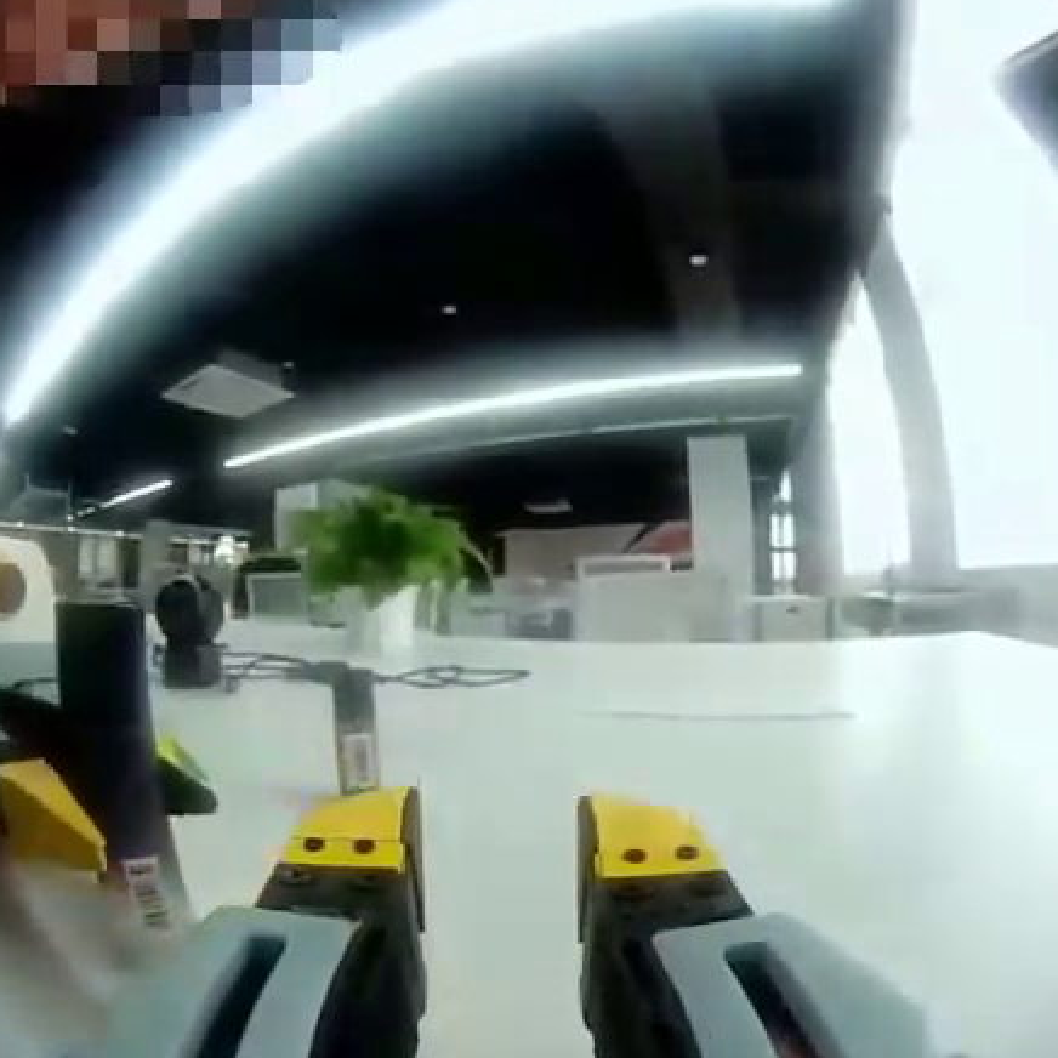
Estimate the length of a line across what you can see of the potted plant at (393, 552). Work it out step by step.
Real size: about 23.7 cm
Endpoints: (339, 591), (445, 517)
Apparent size = sqrt((445 - 339)^2 + (591 - 517)^2) = 129 px
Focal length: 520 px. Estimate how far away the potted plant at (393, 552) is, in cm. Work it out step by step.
Depth = focal length * real size / apparent size = 520 * 23.7 / 129 = 95.5 cm
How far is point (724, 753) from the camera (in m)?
0.345
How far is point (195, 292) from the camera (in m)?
2.442
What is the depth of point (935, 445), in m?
1.701
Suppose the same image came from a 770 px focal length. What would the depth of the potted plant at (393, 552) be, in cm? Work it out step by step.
Depth = focal length * real size / apparent size = 770 * 23.7 / 129 = 141.5 cm
